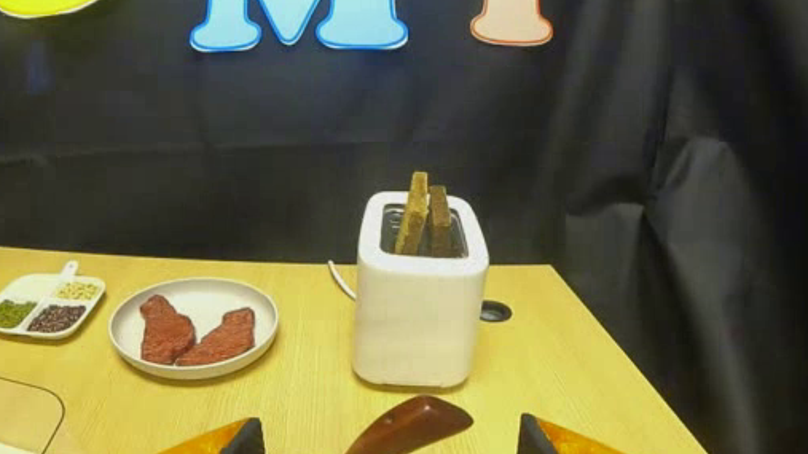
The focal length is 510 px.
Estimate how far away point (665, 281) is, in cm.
83.7
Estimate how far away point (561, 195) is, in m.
0.980
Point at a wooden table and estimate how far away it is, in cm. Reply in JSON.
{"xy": [478, 392], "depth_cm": 48.1}
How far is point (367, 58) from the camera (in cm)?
83.2
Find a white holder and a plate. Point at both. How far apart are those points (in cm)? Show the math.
White holder: pixel (415, 314), depth ≈ 45.0 cm
Plate: pixel (195, 327), depth ≈ 55.7 cm
Difference in the image plane ≈ 25.7 cm
Depth difference = 55.7 - 45.0 = 10.7 cm
Distance = sqrt(difference in the image plane^2 + depth difference^2) = sqrt(25.7^2 + 10.7^2) = 27.8 cm
